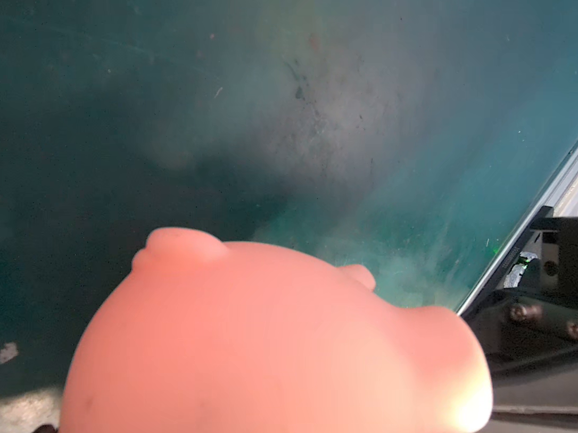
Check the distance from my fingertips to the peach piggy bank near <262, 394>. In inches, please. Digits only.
1.0
